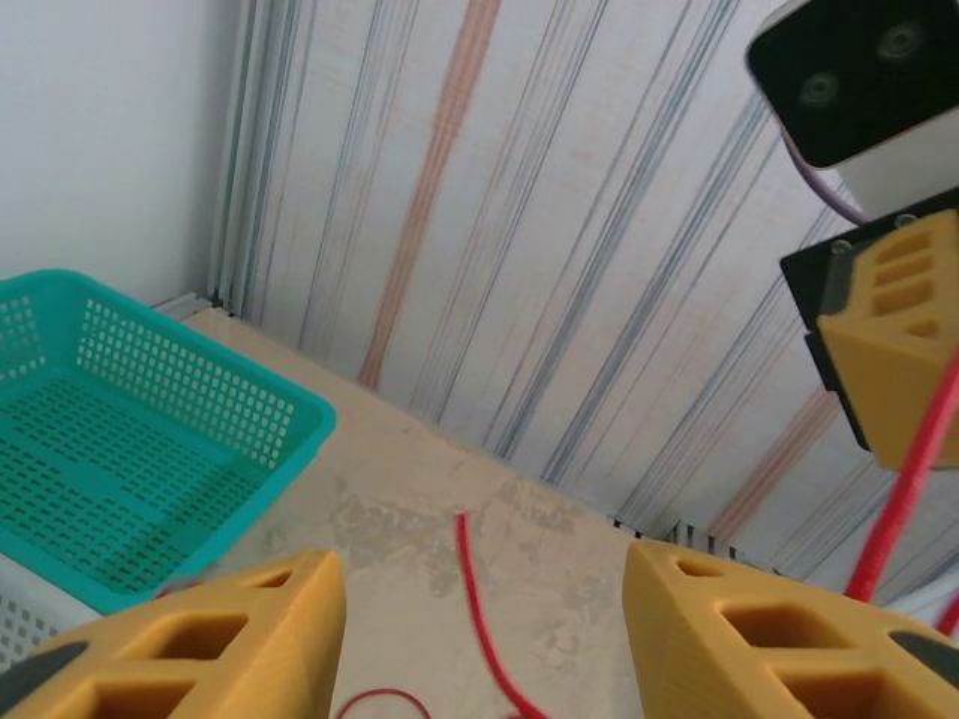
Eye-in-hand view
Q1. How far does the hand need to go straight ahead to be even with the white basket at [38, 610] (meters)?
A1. The white basket at [38, 610] lies ahead of the gripper tips, along the gripper axis, by 0.171 m.

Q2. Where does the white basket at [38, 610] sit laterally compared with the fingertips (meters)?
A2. I need to move sideways to line up with the white basket at [38, 610], and the move is 0.261 m to the left.

